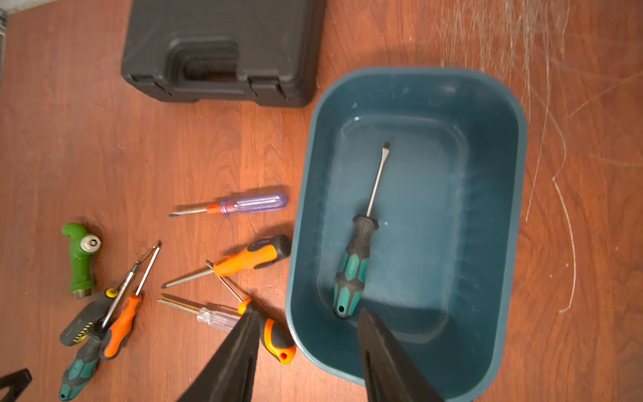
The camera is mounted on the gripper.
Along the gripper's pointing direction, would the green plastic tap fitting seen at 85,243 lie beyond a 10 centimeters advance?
Yes.
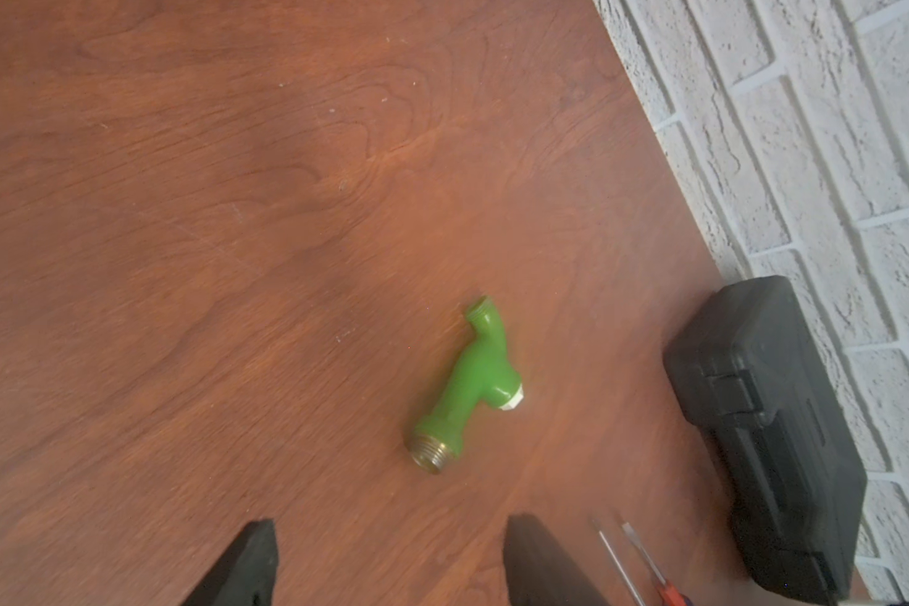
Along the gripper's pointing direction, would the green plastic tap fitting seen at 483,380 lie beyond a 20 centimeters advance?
No.
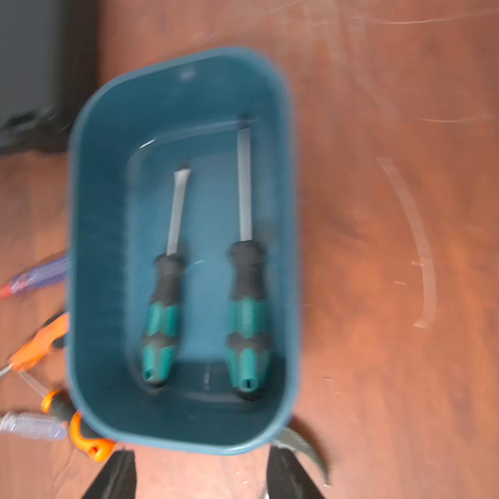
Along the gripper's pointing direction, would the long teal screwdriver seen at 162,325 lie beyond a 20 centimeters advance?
No.
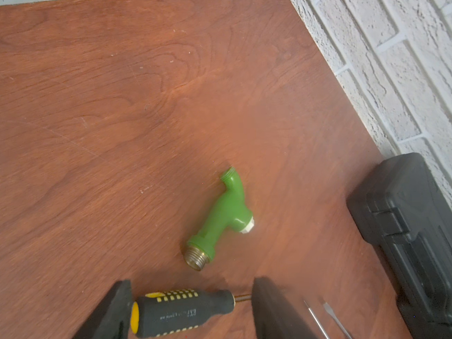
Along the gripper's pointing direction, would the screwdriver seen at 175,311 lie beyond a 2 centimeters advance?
Yes.
